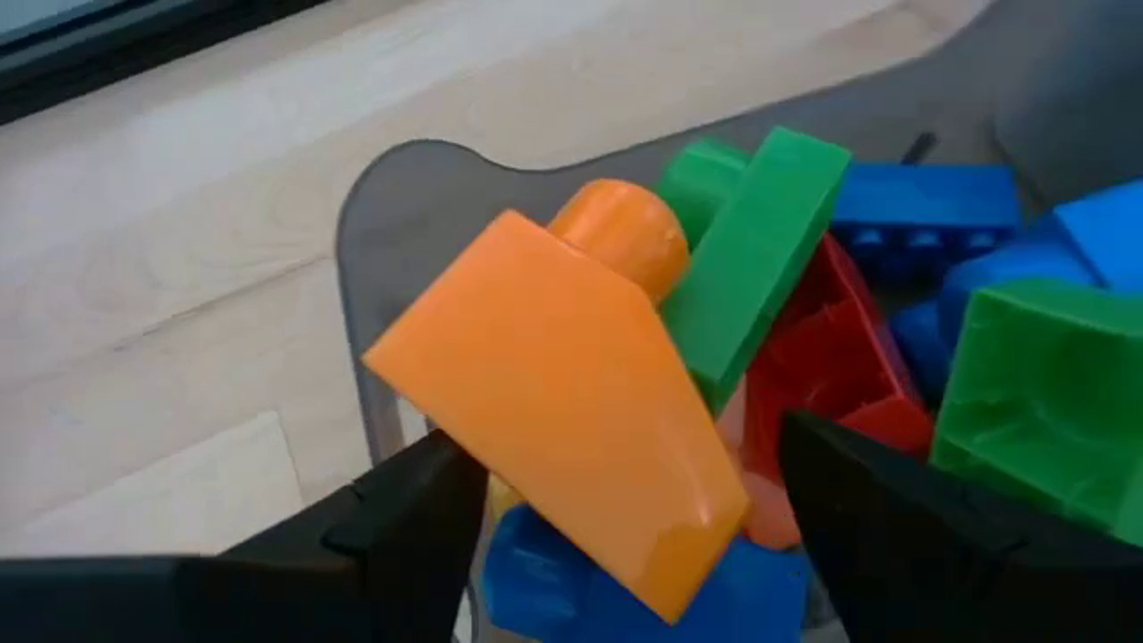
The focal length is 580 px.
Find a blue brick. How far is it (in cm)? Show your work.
Location: (922, 215)
Edge pixels: (926, 167), (926, 279)
Size in the image = 279 - 167 = 112 px
True size: about 3.0 cm
Distance from the camera = focal length * true size / size in the image = 580 * 3.0 / 112 = 15.5 cm
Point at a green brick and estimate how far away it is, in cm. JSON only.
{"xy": [752, 204], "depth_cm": 12.9}
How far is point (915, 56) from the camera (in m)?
0.220
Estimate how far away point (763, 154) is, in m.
0.134
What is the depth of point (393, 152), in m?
0.220
